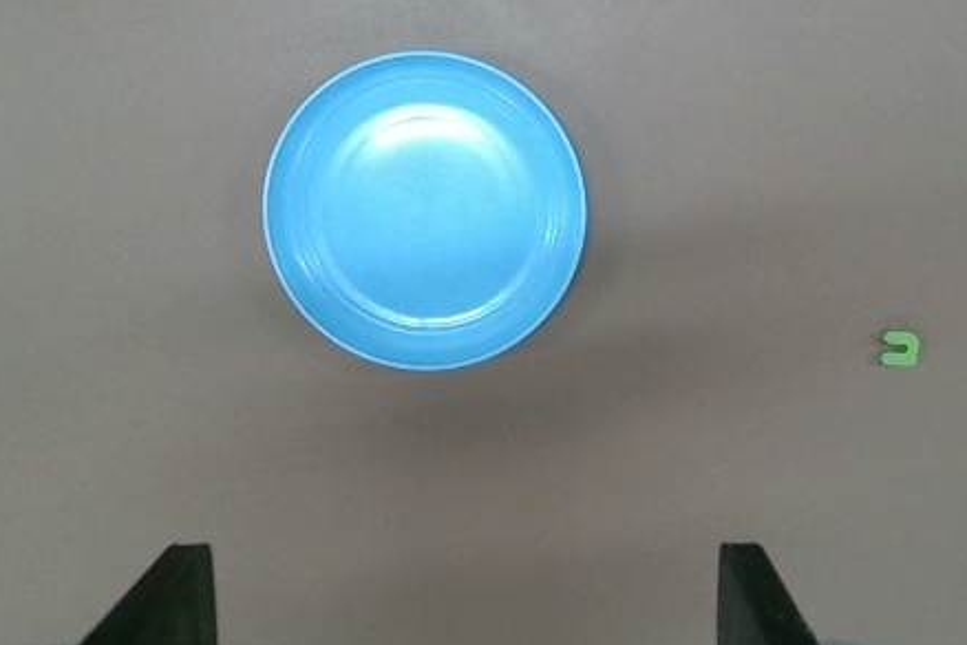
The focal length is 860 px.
The move that takes the tool tip to the blue plate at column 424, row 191, in its own frame, is 0.053 metres left, 0.059 metres up and 0.386 metres forward.
